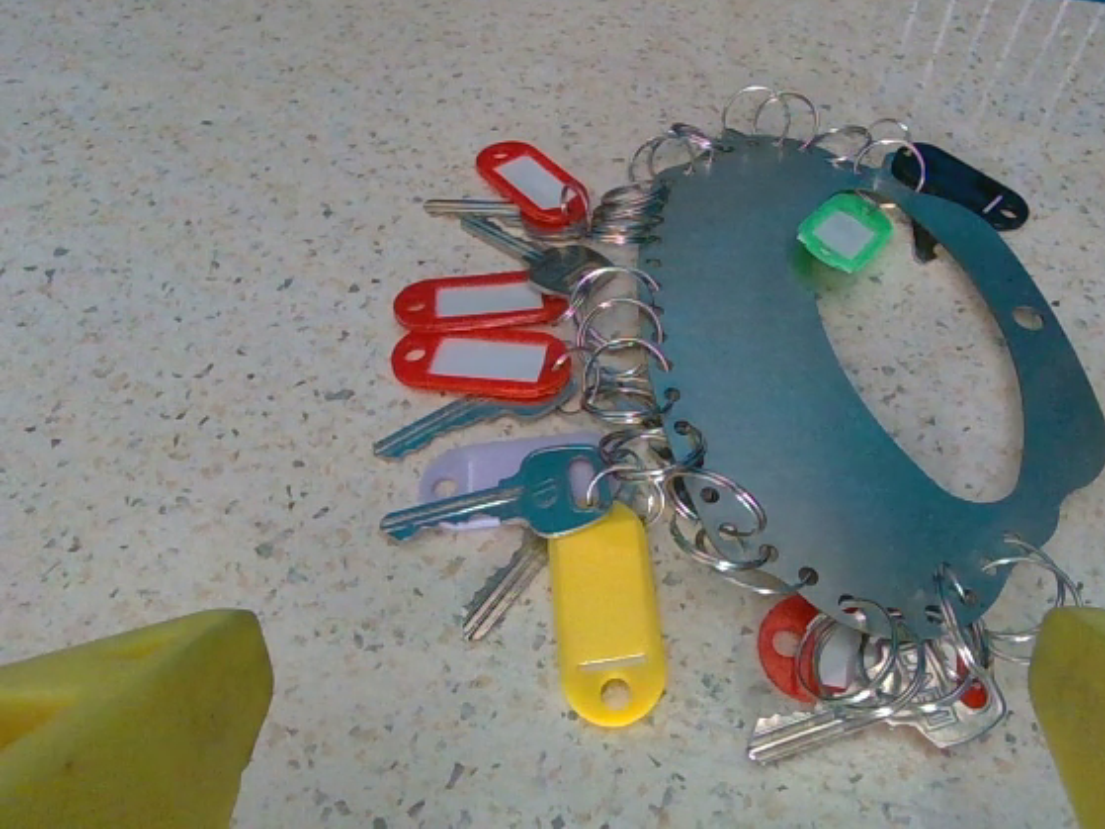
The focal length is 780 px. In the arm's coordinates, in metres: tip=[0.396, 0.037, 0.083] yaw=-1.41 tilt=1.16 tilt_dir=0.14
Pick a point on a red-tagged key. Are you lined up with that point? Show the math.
Red-tagged key: pixel (471, 303)
Going straight down, the gripper lands at: (627, 782)
Offset right in the image ≈ -0.045 m
Offset up in the image ≈ 0.122 m
Image right, in the arm's axes = (cos(yaw), sin(yaw)) = (cos(-1.41), sin(-1.41)) = (0.160, -0.987)
Image up, in the arm's axes = (-sin(yaw), cos(yaw)) = (0.987, 0.160)
Move = offset right × image right + offset up × image up = -0.045 × (0.160, -0.987) + 0.122 × (0.987, 0.160) = (0.113, 0.064) m
New position = tip + move = (0.396, 0.037) + (0.113, 0.064) = (0.509, 0.101) m
Distance to move = √(0.113² + 0.064²) = 0.130 m
Lined up (within 0.02 m)? 0.130 ≥ 0.02, so no
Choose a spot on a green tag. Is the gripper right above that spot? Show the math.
Green tag: pixel (845, 234)
Going straight down, the gripper lands at: (627, 782)
Offset right in the image ≈ 0.064 m
Offset up in the image ≈ 0.145 m
Image right, in the arm's axes = (cos(yaw), sin(yaw)) = (cos(-1.41), sin(-1.41)) = (0.160, -0.987)
Image up, in the arm's axes = (-sin(yaw), cos(yaw)) = (0.987, 0.160)
Move = offset right × image right + offset up × image up = 0.064 × (0.160, -0.987) + 0.145 × (0.987, 0.160) = (0.153, -0.040) m
New position = tip + move = (0.396, 0.037) + (0.153, -0.040) = (0.549, -0.003) m
Distance to move = √(0.153² + (-0.040)²) = 0.158 m
Lined up (within 0.02 m)? 0.158 ≥ 0.02, so no
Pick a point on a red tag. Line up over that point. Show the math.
Red tag: pixel (546, 194)
Going straight down, the gripper lands at: (627, 782)
Offset right in the image ≈ -0.027 m
Offset up in the image ≈ 0.170 m
Image right, in the arm's axes = (cos(yaw), sin(yaw)) = (cos(-1.41), sin(-1.41)) = (0.160, -0.987)
Image up, in the arm's axes = (-sin(yaw), cos(yaw)) = (0.987, 0.160)
Move = offset right × image right + offset up × image up = -0.027 × (0.160, -0.987) + 0.170 × (0.987, 0.160) = (0.163, 0.054) m
New position = tip + move = (0.396, 0.037) + (0.163, 0.054) = (0.559, 0.091) m
Distance to move = √(0.163² + 0.054²) = 0.172 m
Already lined up (within 0.02 m)? 0.172 ≥ 0.02, so no
